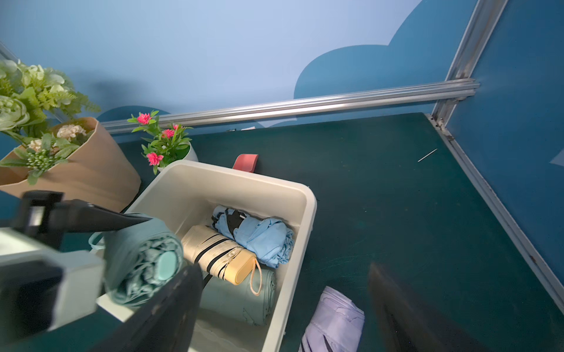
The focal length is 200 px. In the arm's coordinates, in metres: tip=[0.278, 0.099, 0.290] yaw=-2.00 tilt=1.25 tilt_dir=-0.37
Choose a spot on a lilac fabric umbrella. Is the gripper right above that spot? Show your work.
Lilac fabric umbrella: pixel (333, 330)
Where the gripper would land: (316, 344)
Gap right in the picture ≈ 0.025 m
Gap up in the picture ≈ 0.013 m
Picture right, in the arm's axes = (cos(yaw), sin(yaw)) = (cos(-2.00), sin(-2.00)) = (-0.416, -0.909)
Picture up, in the arm's axes = (-sin(yaw), cos(yaw)) = (0.909, -0.416)
Move = gap right * picture right + gap up * picture up = 0.025 * (-0.416, -0.909) + 0.013 * (0.909, -0.416) = (0.001, -0.028) m
New position = tip + move = (0.278, 0.099) + (0.001, -0.028) = (0.279, 0.071) m
Length of the move = sqrt(0.001^2 + (-0.028)^2) = 0.028 m
Lined up (within 0.02 m)? 0.028 >= 0.02, so no
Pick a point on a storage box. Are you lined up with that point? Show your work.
Storage box: pixel (192, 186)
Where the gripper would land: (316, 344)
Gap right in the picture ≈ -0.222 m
Gap up in the picture ≈ 0.230 m
Picture right, in the arm's axes = (cos(yaw), sin(yaw)) = (cos(-2.00), sin(-2.00)) = (-0.416, -0.909)
Picture up, in the arm's axes = (-sin(yaw), cos(yaw)) = (0.909, -0.416)
Move = gap right * picture right + gap up * picture up = -0.222 * (-0.416, -0.909) + 0.230 * (0.909, -0.416) = (0.301, 0.106) m
New position = tip + move = (0.278, 0.099) + (0.301, 0.106) = (0.579, 0.205) m
Length of the move = sqrt(0.301^2 + 0.106^2) = 0.319 m
Lined up (within 0.02 m)? 0.319 >= 0.02, so no
